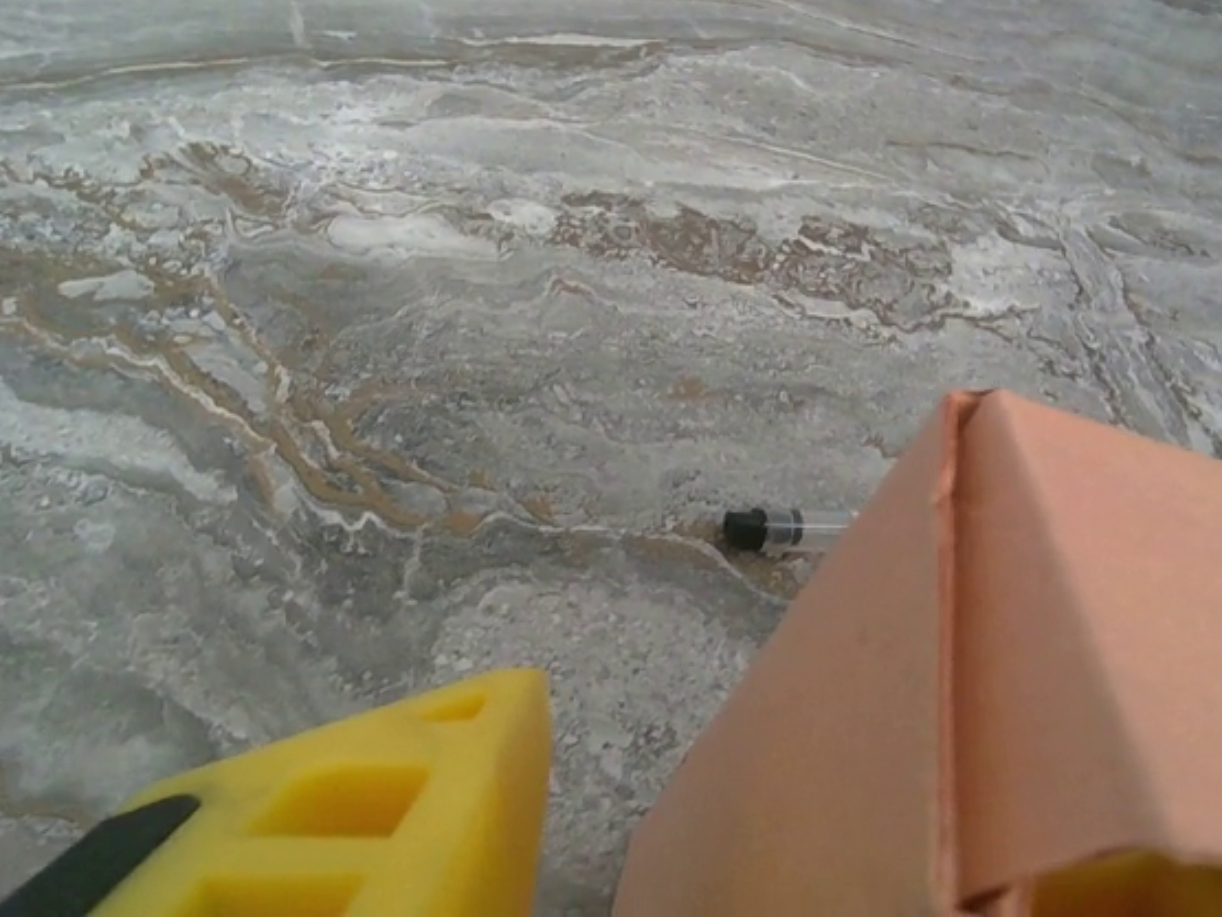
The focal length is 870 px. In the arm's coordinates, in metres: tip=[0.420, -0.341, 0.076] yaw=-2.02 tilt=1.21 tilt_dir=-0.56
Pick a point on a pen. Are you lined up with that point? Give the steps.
Pen: pixel (779, 531)
Where the gripper would land if it went straight down: (579, 854)
Gap right in the image ≈ 0.034 m
Gap up in the image ≈ 0.061 m
Image right, in the arm's axes = (cos(yaw), sin(yaw)) = (cos(-2.02), sin(-2.02)) = (-0.434, -0.901)
Image up, in the arm's axes = (-sin(yaw), cos(yaw)) = (0.901, -0.434)
Move = gap right × image right + gap up × image up = 0.034 × (-0.434, -0.901) + 0.061 × (0.901, -0.434) = (0.040, -0.057) m
Goal = tip + move = (0.420, -0.341) + (0.040, -0.057) = (0.460, -0.398) m
Length of the move = √(0.040² + (-0.057)²) = 0.070 m
Lined up (within 0.02 m)? 0.070 ≥ 0.02, so no
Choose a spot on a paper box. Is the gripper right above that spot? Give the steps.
Paper box: pixel (1071, 652)
Where the gripper would land if it went straight down: (579, 854)
Gap right in the image ≈ 0.012 m
Gap up in the image ≈ -0.012 m (measured in the arm's xy plane; from this camera angle, the point appears above the landing spot)
Image right, in the arm's axes = (cos(yaw), sin(yaw)) = (cos(-2.02), sin(-2.02)) = (-0.434, -0.901)
Image up, in the arm's axes = (-sin(yaw), cos(yaw)) = (0.901, -0.434)
Move = gap right × image right + gap up × image up = 0.012 × (-0.434, -0.901) + (-0.012) × (0.901, -0.434) = (-0.016, -0.006) m
Goal = tip + move = (0.420, -0.341) + (-0.016, -0.006) = (0.404, -0.347) m
Length of the move = √((-0.016)² + (-0.006)²) = 0.017 m
Lined up (within 0.02 m)? 0.017 < 0.02, so yes
